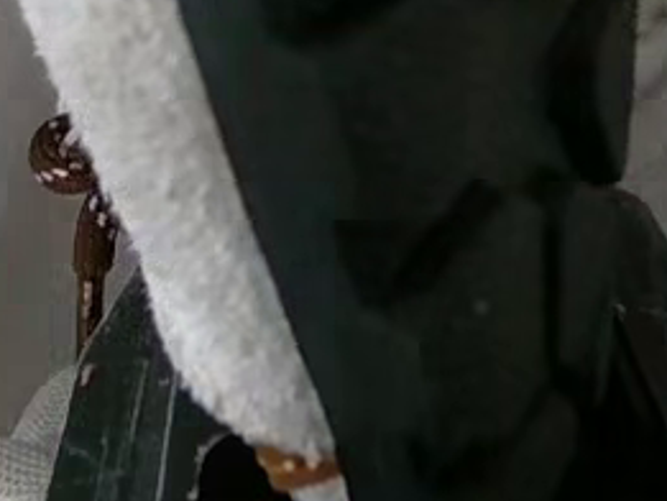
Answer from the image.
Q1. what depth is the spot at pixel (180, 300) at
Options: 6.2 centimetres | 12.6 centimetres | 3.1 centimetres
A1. 6.2 centimetres

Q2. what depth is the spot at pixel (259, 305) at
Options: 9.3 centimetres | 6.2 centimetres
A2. 6.2 centimetres

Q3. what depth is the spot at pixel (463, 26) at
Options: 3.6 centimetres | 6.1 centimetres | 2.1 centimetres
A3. 6.1 centimetres

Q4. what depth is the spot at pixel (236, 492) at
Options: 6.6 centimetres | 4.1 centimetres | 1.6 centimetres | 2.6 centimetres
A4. 6.6 centimetres

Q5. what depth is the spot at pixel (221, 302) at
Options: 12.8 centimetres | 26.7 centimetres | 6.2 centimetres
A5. 6.2 centimetres

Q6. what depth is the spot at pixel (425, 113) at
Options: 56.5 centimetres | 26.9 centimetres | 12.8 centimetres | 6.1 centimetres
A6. 6.1 centimetres

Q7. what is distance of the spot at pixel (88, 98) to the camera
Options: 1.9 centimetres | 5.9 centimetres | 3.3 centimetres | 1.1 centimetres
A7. 5.9 centimetres

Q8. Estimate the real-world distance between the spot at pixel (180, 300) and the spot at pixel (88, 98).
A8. 1.3 centimetres

